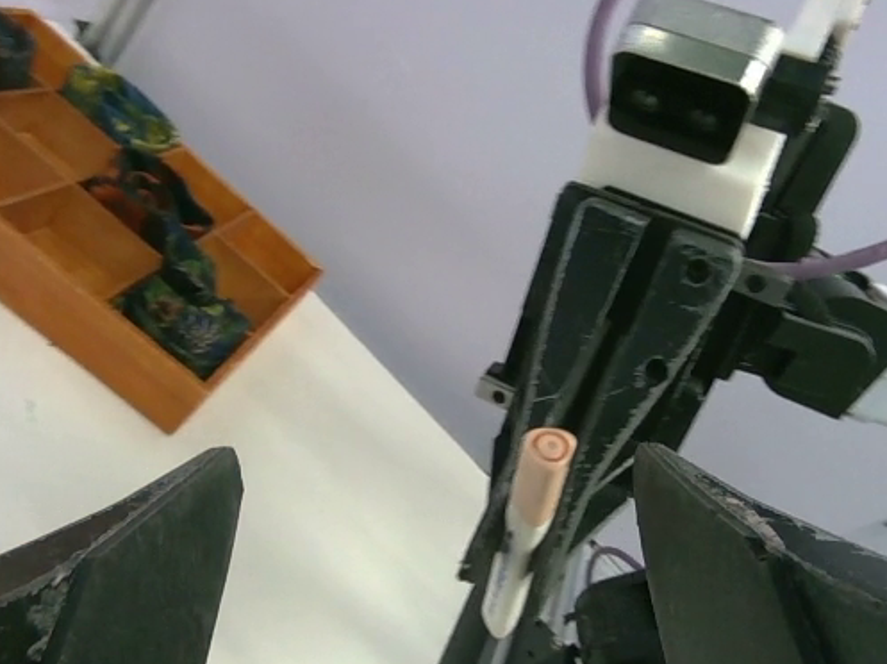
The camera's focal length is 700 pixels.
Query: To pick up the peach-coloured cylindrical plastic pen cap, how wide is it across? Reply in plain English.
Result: The physical width of the peach-coloured cylindrical plastic pen cap comes out to 1.1 centimeters.
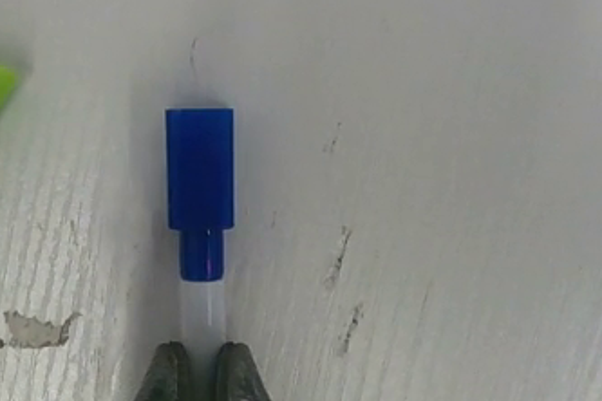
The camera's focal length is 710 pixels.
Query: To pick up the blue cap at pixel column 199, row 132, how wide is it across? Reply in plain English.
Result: The physical width of the blue cap at pixel column 199, row 132 comes out to 1.2 centimeters.
